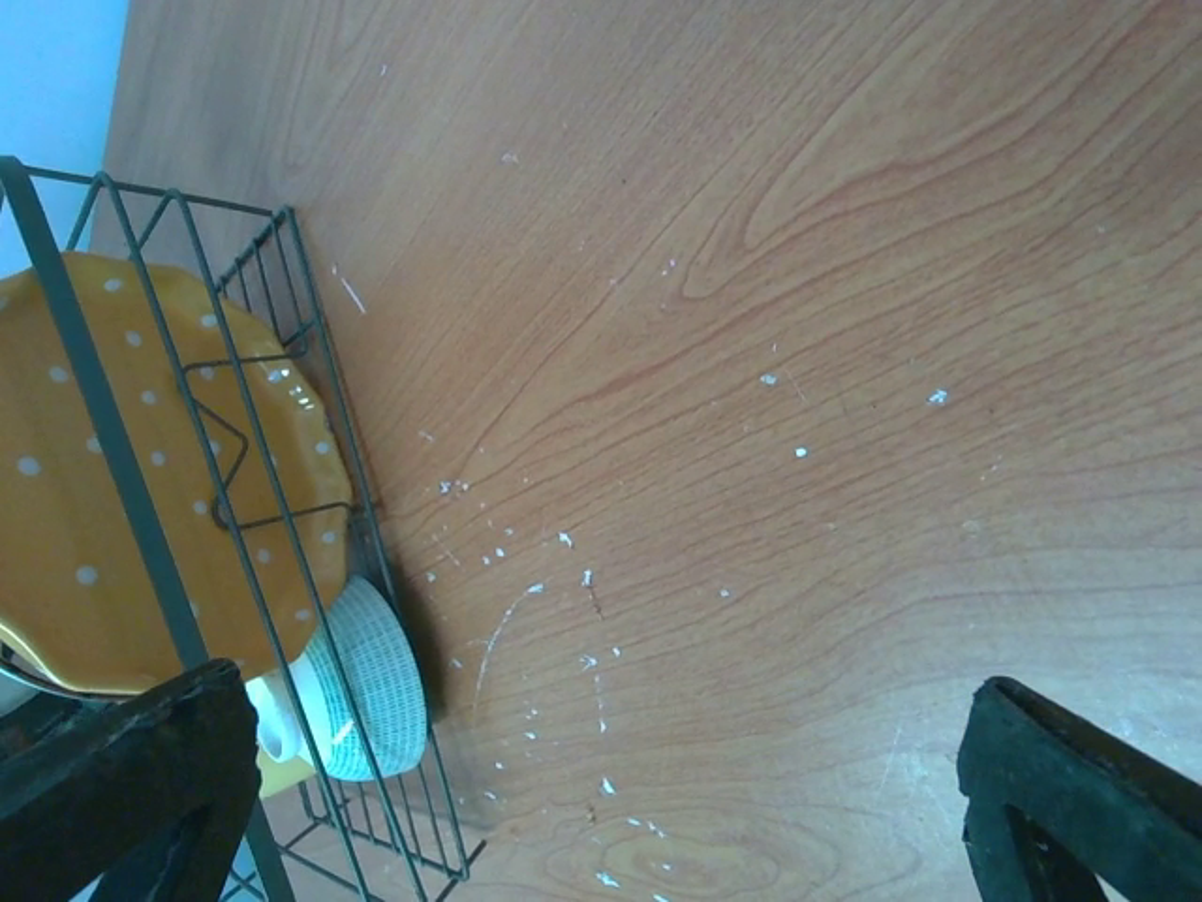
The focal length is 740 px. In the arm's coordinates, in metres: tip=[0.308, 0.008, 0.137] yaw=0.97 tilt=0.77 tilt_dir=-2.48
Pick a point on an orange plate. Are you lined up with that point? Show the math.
Orange plate: pixel (81, 615)
Going straight down, the gripper lands at: (956, 473)
Offset right in the picture ≈ -0.248 m
Offset up in the picture ≈ -0.072 m
Picture right, in the arm's axes = (cos(yaw), sin(yaw)) = (cos(0.97), sin(0.97)) = (0.565, 0.825)
Picture up, in the arm's axes = (-sin(yaw), cos(yaw)) = (-0.825, 0.565)
Move = offset right × picture right + offset up × picture up = -0.248 × (0.565, 0.825) + (-0.072) × (-0.825, 0.565) = (-0.081, -0.245) m
New position = tip + move = (0.308, 0.008) + (-0.081, -0.245) = (0.227, -0.237) m
Length of the move = √((-0.081)² + (-0.245)²) = 0.258 m
Lined up (within 0.02 m)? 0.258 ≥ 0.02, so no
